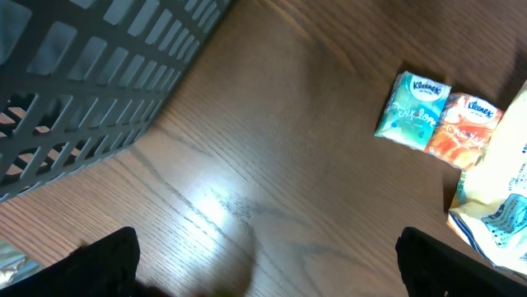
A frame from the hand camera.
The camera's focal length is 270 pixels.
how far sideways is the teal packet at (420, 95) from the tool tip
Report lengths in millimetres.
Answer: In the left-right direction, the teal packet at (420, 95) is displaced from the claw by 164mm right.
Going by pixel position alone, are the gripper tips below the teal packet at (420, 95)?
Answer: Yes.
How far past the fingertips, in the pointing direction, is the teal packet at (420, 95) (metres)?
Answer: The remaining forward travel before the fingers are even with the teal packet at (420, 95) is 0.207m.
